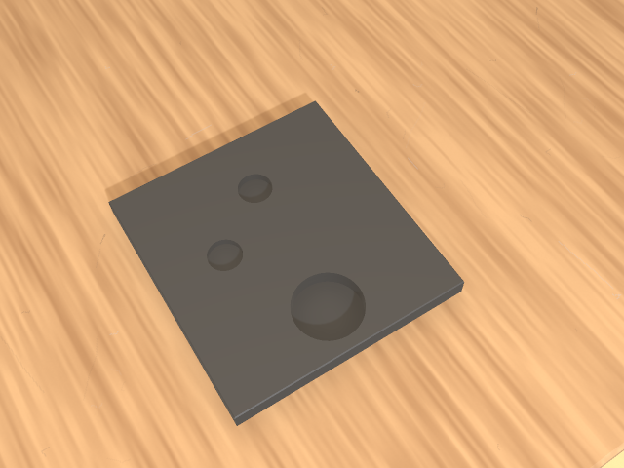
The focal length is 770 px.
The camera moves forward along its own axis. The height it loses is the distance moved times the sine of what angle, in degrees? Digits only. 59
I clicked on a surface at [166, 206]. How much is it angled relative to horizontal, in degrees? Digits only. 0
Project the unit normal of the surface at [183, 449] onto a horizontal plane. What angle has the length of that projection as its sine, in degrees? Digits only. 0
